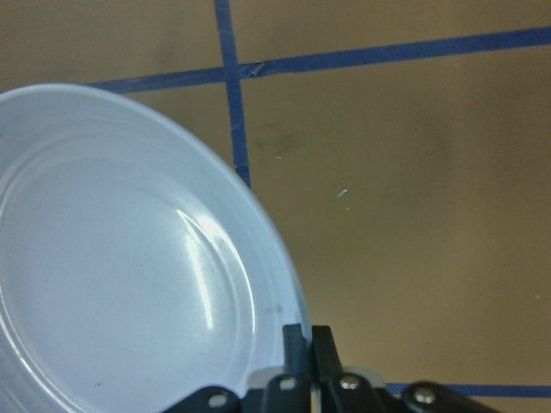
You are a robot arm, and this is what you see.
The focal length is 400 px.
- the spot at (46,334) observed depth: 18 centimetres
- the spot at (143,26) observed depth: 27 centimetres
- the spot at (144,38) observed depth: 27 centimetres
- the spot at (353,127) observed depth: 26 centimetres
